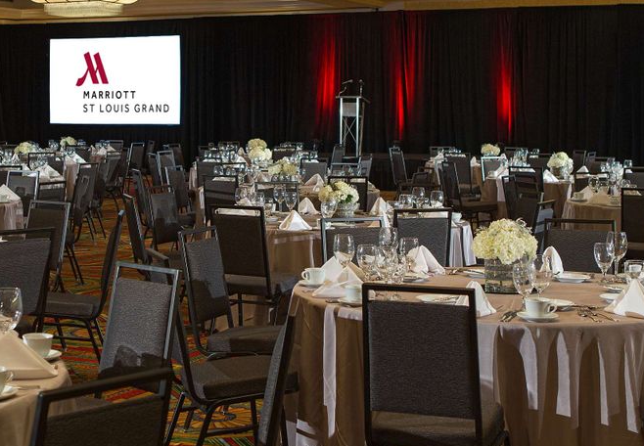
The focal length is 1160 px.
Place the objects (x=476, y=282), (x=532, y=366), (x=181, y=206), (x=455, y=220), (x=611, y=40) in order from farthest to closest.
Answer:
(x=611, y=40) → (x=181, y=206) → (x=455, y=220) → (x=476, y=282) → (x=532, y=366)

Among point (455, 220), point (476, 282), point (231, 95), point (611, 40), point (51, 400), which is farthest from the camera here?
point (231, 95)

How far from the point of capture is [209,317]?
5.49 metres

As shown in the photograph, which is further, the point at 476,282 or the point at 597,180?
the point at 597,180

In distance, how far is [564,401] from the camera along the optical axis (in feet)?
13.7

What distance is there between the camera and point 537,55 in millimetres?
19273

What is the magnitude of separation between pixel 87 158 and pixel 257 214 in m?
9.78

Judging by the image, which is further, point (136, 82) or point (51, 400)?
point (136, 82)

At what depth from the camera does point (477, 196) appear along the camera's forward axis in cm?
1361

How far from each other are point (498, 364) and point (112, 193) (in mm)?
11750

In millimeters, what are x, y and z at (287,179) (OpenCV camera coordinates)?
(-291, -365, 9741)

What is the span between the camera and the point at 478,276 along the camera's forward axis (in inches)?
204

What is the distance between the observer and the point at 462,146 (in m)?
20.1

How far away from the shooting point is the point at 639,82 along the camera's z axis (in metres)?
18.6

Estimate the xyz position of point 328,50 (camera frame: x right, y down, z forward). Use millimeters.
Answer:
(117, -3153, 21132)

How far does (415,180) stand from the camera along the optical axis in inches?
488

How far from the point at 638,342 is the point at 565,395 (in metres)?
0.32

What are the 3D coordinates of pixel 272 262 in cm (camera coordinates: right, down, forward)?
(-31, 25, 729)

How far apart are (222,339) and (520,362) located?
156 cm

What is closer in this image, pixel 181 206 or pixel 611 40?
pixel 181 206

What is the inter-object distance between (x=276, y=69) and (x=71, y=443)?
64.4 feet

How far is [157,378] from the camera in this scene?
249 centimetres

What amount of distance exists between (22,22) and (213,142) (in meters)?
5.35
